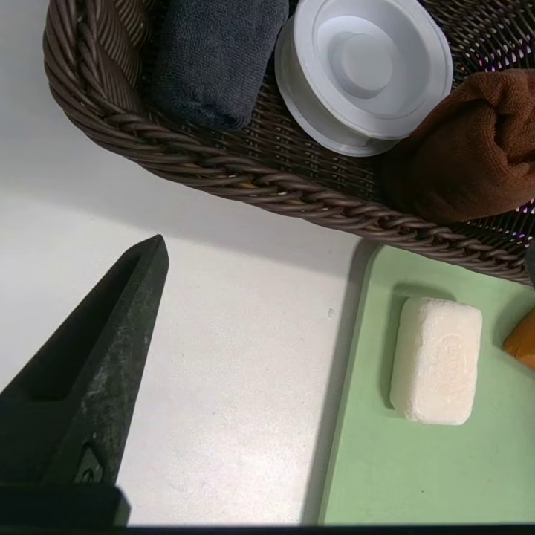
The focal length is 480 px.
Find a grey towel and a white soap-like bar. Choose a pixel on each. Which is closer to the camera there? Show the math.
Grey towel: pixel (218, 34), depth ≈ 23.0 cm
White soap-like bar: pixel (439, 324), depth ≈ 32.8 cm
Comparison: 23.0 < 32.8
Closer: grey towel
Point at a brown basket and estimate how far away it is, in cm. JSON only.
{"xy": [261, 166], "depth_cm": 20.0}
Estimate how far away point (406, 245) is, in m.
0.23
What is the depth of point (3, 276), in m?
0.24
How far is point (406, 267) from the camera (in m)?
0.35
